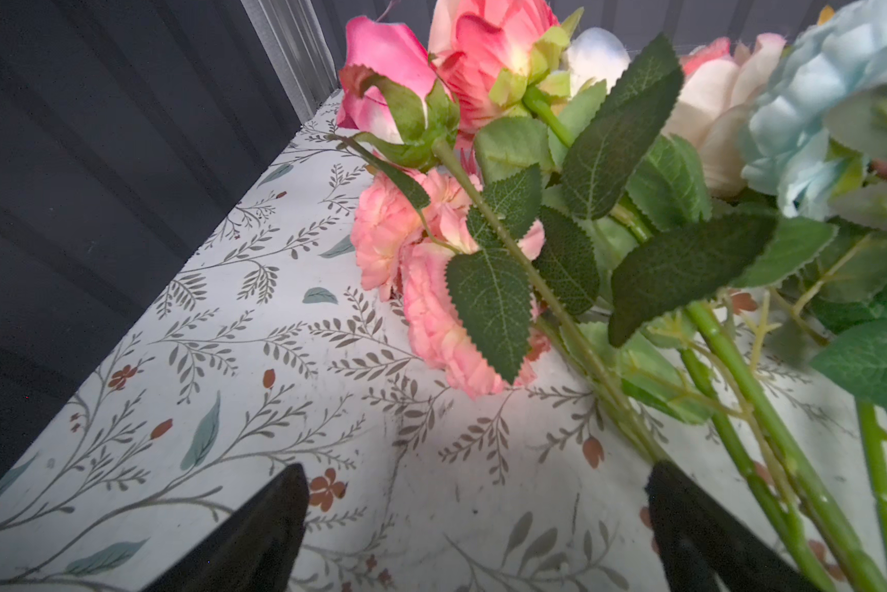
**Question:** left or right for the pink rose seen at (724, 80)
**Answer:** right

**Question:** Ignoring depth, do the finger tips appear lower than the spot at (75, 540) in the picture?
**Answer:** no

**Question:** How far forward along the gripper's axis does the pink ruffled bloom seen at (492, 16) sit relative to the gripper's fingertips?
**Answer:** 0.118 m

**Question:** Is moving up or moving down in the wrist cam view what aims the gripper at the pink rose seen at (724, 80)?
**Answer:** up

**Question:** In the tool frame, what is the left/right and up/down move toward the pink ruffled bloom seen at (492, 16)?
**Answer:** right by 0.009 m / up by 0.118 m

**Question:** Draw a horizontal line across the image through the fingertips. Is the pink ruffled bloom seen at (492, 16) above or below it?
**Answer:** above

